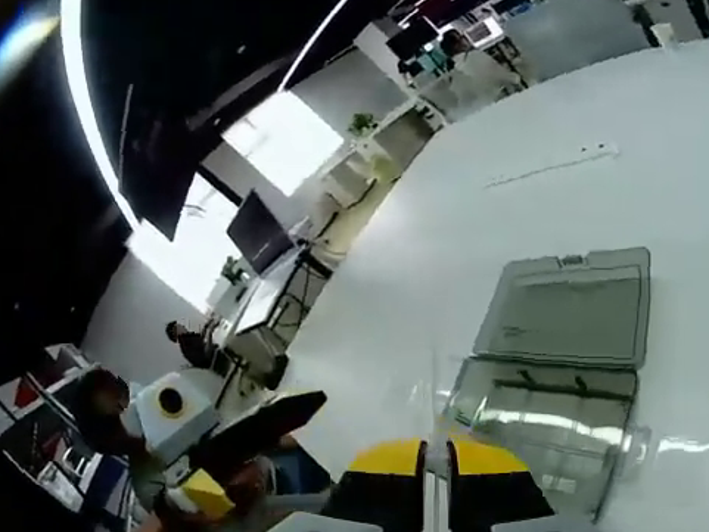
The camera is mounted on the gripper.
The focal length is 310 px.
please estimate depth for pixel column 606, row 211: As far as I can tell, pixel column 606, row 211 is 0.29 m from the camera.
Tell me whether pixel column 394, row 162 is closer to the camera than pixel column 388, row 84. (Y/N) Y
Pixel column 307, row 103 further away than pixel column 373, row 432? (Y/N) Y
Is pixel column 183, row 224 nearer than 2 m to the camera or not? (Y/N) N
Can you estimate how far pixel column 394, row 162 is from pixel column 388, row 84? The distance from pixel column 388, row 84 to pixel column 394, row 162 is 2.94 m.
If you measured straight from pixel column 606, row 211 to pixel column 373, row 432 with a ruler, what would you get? Pixel column 606, row 211 and pixel column 373, row 432 sit about 0.42 m from each other.
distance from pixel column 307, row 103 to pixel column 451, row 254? Going straight from pixel column 307, row 103 to pixel column 451, row 254 covers 5.45 m.
